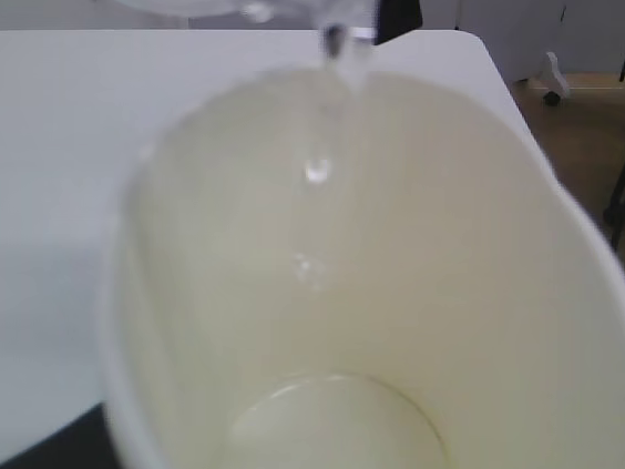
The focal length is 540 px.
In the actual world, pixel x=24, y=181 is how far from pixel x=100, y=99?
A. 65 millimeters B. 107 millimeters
B
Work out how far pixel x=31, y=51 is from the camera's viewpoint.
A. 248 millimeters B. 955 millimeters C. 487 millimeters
C
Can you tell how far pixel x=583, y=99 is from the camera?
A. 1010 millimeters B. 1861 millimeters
B
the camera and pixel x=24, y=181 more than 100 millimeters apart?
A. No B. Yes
B
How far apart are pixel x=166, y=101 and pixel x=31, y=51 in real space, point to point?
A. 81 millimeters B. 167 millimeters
B
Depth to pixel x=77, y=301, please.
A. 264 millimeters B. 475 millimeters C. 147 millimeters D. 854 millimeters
A
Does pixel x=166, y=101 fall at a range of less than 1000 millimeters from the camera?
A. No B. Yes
B
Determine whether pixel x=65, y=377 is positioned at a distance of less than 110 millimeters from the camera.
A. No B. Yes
A
